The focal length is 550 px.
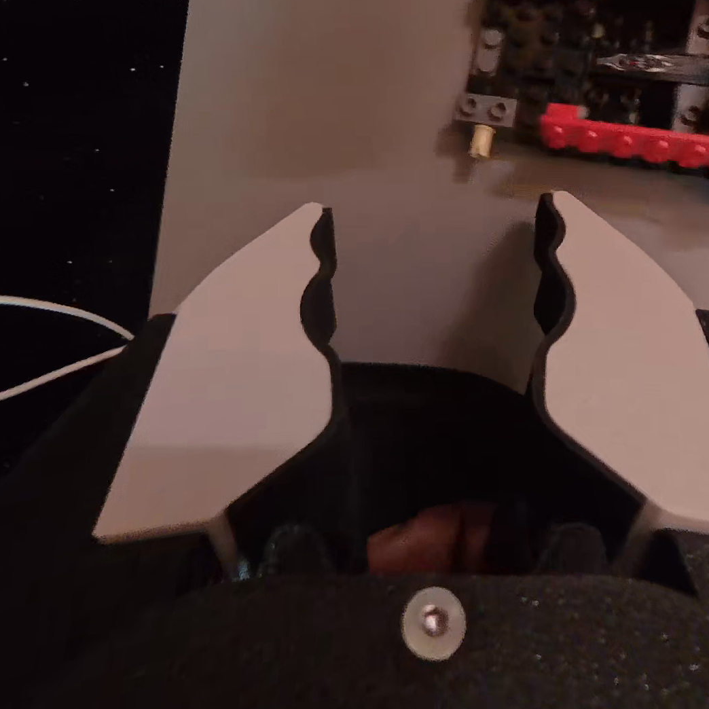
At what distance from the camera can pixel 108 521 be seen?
72mm

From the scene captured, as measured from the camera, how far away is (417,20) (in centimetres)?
15.1

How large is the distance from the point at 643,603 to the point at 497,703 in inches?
0.63

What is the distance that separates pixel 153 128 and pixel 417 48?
3.72 inches

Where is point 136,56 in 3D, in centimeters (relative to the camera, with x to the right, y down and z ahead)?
(-7.3, -10.3, 18.2)

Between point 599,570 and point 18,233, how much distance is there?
0.18m

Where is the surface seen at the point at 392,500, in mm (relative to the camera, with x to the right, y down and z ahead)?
(11, 33, 144)

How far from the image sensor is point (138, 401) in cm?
8.5

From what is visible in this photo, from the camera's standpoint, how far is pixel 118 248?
19.0 cm

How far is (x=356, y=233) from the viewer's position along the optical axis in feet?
0.53

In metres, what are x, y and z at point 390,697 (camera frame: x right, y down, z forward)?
(0.004, 0.027, 0.052)

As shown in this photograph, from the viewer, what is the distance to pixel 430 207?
15.4 cm

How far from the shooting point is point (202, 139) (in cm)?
17.9

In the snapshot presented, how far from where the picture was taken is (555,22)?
127 mm

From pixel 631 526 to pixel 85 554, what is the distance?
0.198 feet

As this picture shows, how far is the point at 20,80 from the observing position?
0.17m
